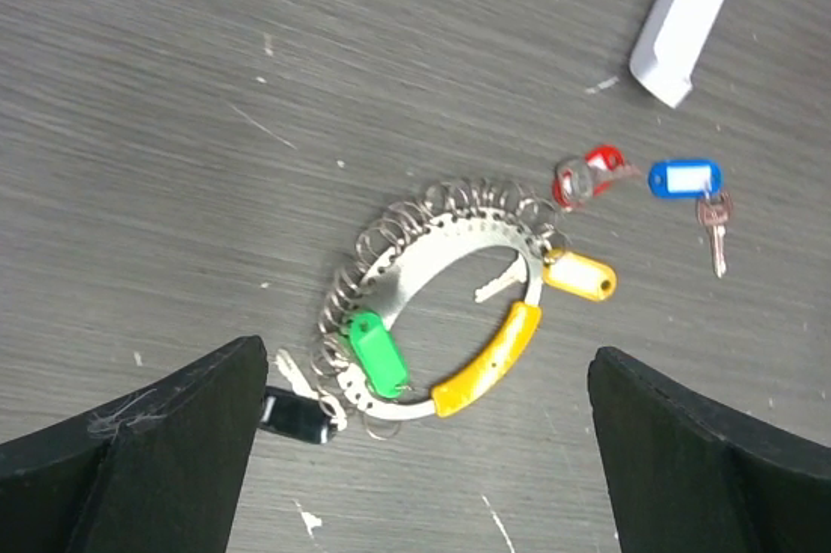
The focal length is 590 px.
[request] Turn this photo upside down. Is the gripper then to the right or left of the blue-tagged key located at (673, 178)?
[reply] Right
[request] Looking from the bottom of the picture upward, is the green tag located at (371, 342) seen later than the blue-tagged key located at (673, 178)?
[reply] No
[request] Which one, the yellow tag located at (576, 274) or the green tag located at (371, 342), is not the leftmost of the two?
[reply] The yellow tag
[request] Which one, the yellow tag located at (576, 274) or the green tag located at (371, 342), is not the leftmost of the two?
[reply] The yellow tag
